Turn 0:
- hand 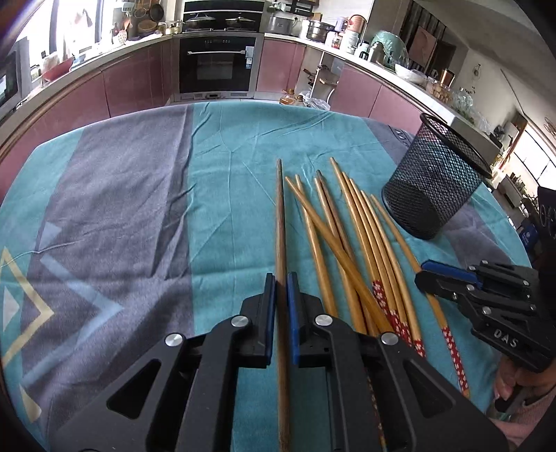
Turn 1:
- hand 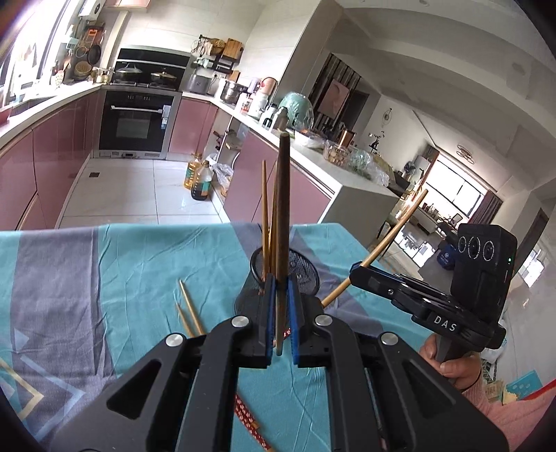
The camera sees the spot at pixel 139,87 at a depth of 133.1 cm.
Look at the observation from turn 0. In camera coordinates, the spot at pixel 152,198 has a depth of 13.7 cm.
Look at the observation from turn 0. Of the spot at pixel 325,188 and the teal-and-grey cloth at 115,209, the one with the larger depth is the spot at pixel 325,188.
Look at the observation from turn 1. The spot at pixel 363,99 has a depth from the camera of 346.5 cm.
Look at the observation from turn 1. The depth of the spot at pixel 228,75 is 206.3 cm.
